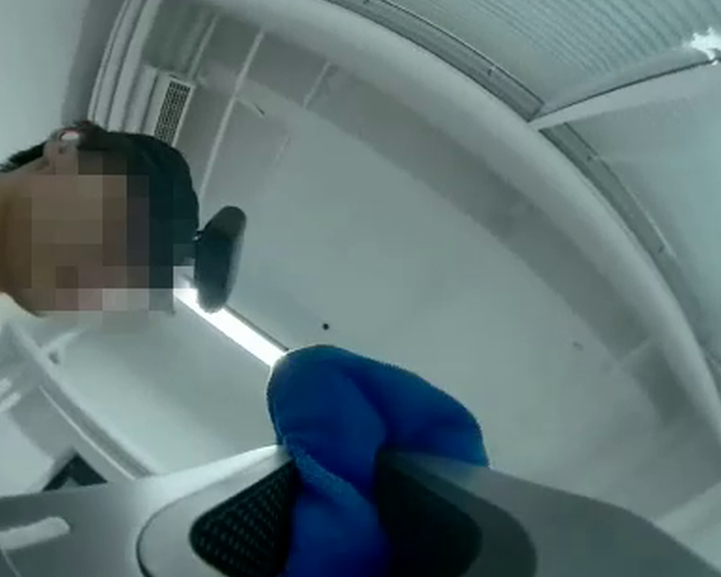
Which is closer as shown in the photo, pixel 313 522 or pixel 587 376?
pixel 313 522

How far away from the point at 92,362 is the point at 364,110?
2608 mm

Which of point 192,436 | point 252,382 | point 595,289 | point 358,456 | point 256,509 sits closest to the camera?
point 256,509

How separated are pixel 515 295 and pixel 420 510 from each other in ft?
5.456

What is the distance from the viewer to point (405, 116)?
1.295 meters

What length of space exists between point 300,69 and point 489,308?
1690mm

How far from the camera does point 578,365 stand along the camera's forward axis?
1.531 m

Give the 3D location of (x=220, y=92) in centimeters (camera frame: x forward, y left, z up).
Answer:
(142.4, 83.0, 121.4)

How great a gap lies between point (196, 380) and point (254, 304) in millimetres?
956

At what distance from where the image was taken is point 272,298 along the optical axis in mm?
1927

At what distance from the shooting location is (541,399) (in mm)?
1701

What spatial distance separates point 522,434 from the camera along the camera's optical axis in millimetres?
1851

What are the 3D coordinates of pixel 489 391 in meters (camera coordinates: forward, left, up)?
(1.787, -0.898, -0.705)

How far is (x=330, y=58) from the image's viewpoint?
1.142 m

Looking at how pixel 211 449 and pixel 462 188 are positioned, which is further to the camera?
pixel 211 449

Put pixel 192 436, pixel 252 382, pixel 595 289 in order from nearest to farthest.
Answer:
1. pixel 595 289
2. pixel 192 436
3. pixel 252 382

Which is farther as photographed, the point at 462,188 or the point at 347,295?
the point at 347,295

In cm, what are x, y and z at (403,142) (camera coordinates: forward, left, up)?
(134.7, -21.9, 74.1)

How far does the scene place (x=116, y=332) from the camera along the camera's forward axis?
6.352 feet

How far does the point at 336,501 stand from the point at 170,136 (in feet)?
6.089

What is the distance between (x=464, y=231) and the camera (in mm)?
1440

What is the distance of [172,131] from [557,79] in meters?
1.723

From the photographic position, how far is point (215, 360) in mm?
2329
